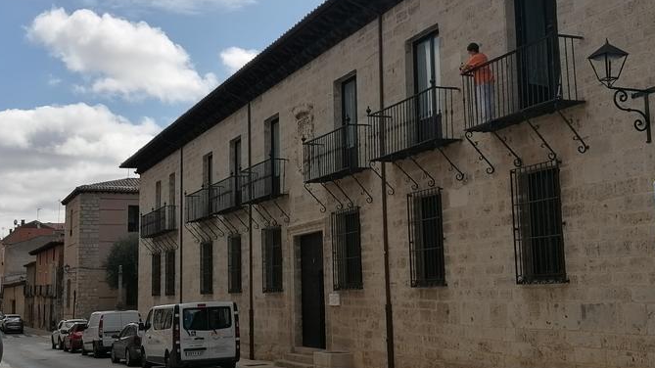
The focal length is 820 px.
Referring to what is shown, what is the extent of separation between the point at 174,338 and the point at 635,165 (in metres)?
12.5

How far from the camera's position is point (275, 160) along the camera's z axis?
22216 mm

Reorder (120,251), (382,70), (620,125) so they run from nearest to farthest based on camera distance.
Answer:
1. (620,125)
2. (382,70)
3. (120,251)

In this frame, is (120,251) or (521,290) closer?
(521,290)

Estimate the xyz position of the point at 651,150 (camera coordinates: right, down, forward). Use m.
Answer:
(4.13, -0.43, 10.57)

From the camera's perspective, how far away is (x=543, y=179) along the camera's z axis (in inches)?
493

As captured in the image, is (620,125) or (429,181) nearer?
(620,125)

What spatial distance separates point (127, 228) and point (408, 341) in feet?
128

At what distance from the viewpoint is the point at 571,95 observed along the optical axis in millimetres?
11941

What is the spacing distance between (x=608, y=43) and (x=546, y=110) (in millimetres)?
1563

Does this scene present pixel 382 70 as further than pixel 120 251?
No

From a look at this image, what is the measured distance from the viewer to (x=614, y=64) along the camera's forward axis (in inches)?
437

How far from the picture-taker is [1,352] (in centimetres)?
578

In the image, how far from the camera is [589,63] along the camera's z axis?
11598mm

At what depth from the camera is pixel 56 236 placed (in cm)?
6766

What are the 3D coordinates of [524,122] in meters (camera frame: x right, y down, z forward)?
(3.04, -0.95, 12.76)

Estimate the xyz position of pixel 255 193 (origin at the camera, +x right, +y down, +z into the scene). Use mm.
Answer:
(-2071, 261, 23396)

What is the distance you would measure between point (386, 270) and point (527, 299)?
447 cm

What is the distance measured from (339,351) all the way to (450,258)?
4982mm

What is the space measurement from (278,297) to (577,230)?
11.8 m

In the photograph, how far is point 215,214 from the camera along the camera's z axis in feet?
85.3

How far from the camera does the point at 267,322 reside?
22722 millimetres

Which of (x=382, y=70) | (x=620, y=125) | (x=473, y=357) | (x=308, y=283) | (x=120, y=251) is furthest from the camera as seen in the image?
(x=120, y=251)
